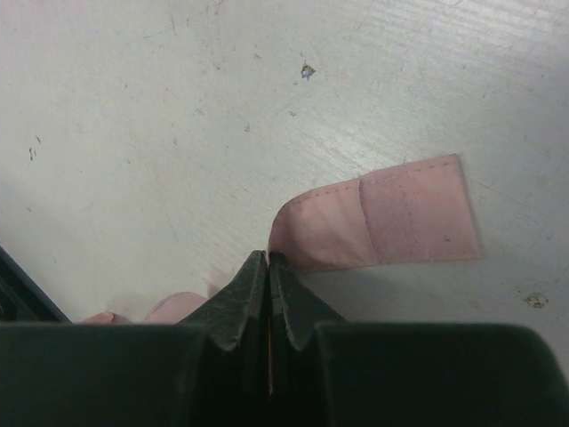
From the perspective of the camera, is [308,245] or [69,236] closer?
[308,245]

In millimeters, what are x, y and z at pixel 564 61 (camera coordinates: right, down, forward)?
(65, -35, 90)

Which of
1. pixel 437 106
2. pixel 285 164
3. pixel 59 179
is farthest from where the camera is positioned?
pixel 59 179

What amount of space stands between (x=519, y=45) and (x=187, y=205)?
0.133 m

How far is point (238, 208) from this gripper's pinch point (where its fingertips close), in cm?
2.4

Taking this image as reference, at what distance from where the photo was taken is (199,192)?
16.6cm

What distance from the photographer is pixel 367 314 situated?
13.7cm

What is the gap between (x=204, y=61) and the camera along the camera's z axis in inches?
5.72

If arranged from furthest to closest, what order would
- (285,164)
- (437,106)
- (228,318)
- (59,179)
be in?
(59,179)
(285,164)
(437,106)
(228,318)

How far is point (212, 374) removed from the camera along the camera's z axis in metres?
0.041

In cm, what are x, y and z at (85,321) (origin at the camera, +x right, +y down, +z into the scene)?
(-13.5, 7.3, 25.7)

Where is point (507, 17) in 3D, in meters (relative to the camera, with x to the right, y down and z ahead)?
(0.054, -0.047, 0.093)

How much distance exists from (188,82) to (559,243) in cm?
13.5

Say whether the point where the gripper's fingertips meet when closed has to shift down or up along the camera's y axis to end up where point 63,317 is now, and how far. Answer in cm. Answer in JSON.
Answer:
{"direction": "down", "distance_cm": 5.8}

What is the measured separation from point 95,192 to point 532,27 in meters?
0.204

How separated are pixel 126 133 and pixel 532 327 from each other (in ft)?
0.579

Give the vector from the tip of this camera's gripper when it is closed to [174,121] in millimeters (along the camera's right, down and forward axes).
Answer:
(-40, -57, 13)

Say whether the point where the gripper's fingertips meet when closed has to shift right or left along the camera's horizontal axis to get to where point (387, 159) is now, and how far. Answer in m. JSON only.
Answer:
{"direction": "right", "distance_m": 0.038}

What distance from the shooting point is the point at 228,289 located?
102mm

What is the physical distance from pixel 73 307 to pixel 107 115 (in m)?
0.151

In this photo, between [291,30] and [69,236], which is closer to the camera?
[291,30]

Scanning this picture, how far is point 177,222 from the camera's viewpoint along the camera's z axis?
0.588ft

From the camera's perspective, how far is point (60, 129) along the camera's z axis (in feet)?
0.693

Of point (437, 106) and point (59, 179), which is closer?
point (437, 106)

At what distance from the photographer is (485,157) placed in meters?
0.104

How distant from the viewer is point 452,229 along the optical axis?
11.3 cm

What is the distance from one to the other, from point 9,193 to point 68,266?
0.247 ft
